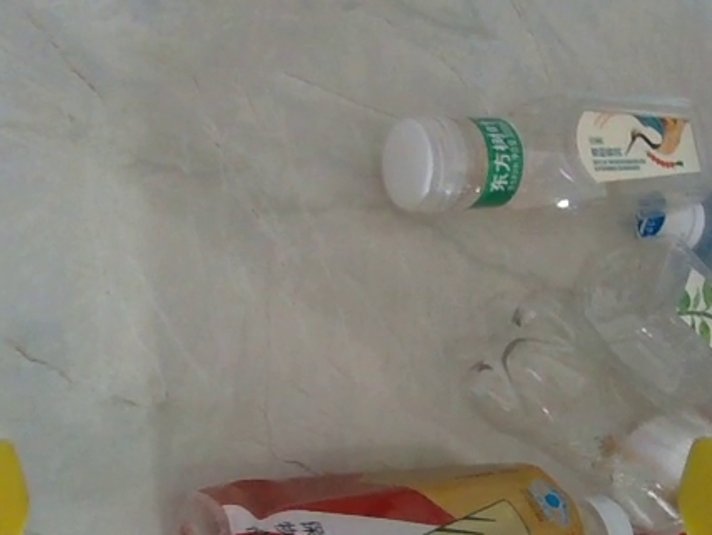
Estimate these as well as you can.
The distance between the lens and the white cap located at (617, 525) is 27.0 cm.
The white-capped bottle located at (565, 152) lies ahead of the gripper tips, along the gripper axis, by 19.8 cm.
With the gripper as reference, the white-capped bottle located at (565, 152) sits to the right.
Aligning the fingers with the white cap located at (617, 525), as seen in the wrist camera, takes a vertical move of 15.8 cm down.
For alignment with the white cap located at (617, 525), the direction of travel is right.
